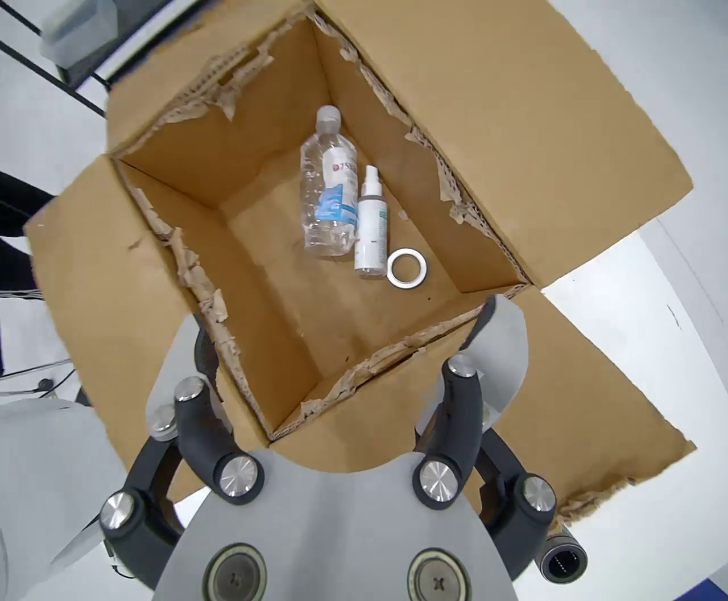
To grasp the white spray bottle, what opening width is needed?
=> 0.037 metres.
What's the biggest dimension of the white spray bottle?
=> 0.140 metres.
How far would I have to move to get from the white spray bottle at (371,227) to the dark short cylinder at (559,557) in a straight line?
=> 0.425 metres.
